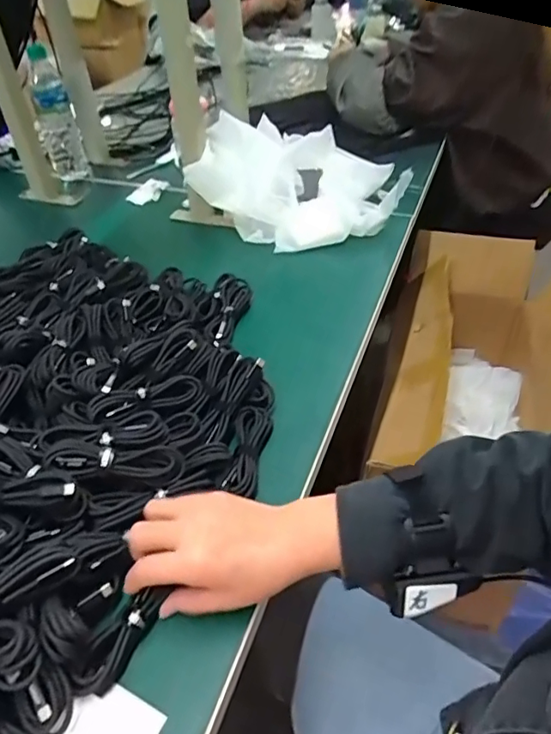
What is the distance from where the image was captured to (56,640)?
0.347m

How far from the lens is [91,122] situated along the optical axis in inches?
39.06

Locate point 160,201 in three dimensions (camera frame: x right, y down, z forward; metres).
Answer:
(-0.200, -0.289, 0.928)

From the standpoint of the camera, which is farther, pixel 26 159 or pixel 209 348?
pixel 26 159

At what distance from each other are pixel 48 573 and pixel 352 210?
613 millimetres

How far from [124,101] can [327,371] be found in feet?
2.894

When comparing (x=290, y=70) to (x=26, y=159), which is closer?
(x=26, y=159)

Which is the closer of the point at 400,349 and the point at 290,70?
the point at 400,349

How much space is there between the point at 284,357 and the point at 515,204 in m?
0.571

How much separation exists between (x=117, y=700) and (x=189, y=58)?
27.91 inches

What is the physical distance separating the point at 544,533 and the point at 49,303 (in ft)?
1.897

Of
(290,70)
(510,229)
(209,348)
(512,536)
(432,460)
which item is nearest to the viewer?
(512,536)

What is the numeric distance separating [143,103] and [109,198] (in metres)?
0.490

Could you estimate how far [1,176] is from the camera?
41.98 inches

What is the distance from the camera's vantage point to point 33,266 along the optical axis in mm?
740

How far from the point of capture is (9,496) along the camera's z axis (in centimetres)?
41.4

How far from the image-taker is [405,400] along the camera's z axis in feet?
2.721

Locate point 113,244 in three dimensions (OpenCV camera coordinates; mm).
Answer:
(-300, -226, 983)

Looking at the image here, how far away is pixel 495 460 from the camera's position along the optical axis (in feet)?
1.262

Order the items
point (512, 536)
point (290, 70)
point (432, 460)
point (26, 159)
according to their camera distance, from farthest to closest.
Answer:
point (290, 70) → point (26, 159) → point (432, 460) → point (512, 536)

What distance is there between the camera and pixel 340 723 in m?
0.451

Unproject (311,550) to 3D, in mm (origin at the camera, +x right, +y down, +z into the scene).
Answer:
(26, 132, 382)

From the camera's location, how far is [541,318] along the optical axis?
3.472 feet
